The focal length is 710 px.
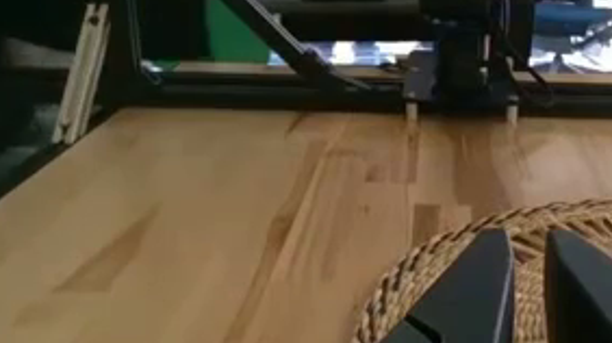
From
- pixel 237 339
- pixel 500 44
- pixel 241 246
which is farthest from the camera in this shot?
pixel 500 44

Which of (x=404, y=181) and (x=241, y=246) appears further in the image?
(x=404, y=181)

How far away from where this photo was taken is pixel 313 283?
0.451 m

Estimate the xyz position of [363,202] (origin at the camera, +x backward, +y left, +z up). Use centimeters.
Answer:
(-55.2, -4.6, -2.4)

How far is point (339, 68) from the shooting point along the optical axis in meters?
0.837

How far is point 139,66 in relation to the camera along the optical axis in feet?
2.609

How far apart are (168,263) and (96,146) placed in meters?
0.245

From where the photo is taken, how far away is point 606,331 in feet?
0.233

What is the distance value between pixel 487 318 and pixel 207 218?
47.9 centimetres

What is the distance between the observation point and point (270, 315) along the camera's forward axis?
0.423 m

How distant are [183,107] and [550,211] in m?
0.428

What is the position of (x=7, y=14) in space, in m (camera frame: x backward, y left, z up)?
(-1.024, 0.379, 0.208)

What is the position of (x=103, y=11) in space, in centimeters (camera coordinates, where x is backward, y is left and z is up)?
(-76.4, 19.6, 16.1)

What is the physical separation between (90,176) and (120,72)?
0.642 feet

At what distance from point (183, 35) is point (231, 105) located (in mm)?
151

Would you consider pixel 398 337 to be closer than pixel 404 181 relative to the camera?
Yes

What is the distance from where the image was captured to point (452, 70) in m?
0.727

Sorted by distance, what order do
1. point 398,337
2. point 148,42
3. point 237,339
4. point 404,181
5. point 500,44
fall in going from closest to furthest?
1. point 398,337
2. point 237,339
3. point 404,181
4. point 500,44
5. point 148,42

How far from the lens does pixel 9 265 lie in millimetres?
497

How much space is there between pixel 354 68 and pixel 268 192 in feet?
0.954

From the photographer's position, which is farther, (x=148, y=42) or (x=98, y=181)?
(x=148, y=42)

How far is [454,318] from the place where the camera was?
7.3 centimetres

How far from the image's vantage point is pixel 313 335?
40.1cm
